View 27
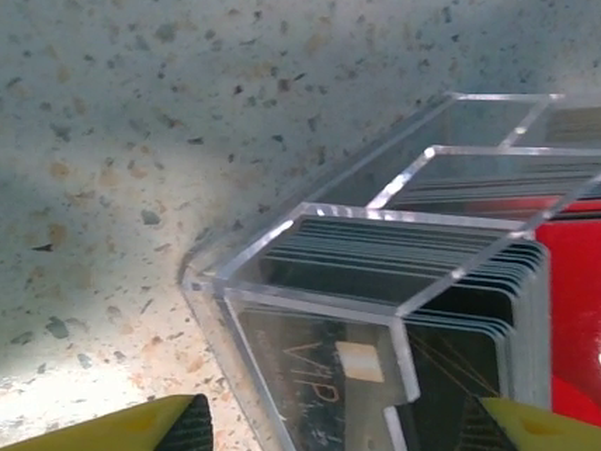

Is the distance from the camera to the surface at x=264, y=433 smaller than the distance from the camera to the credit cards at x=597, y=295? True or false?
False.
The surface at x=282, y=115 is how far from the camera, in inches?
About 4.8 in.
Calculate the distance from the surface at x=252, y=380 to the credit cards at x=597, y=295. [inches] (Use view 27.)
That's roughly 3.2 in.
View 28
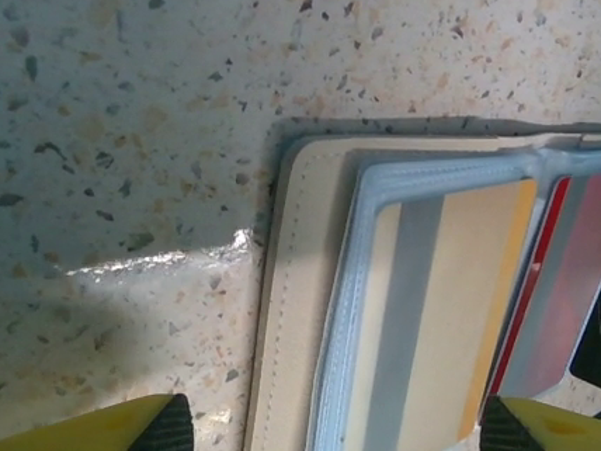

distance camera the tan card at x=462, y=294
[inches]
About 5.4 in from the camera.
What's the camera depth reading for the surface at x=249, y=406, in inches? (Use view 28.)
The camera is 4.8 in from the surface at x=249, y=406.
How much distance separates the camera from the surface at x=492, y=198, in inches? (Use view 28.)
5.1 in.
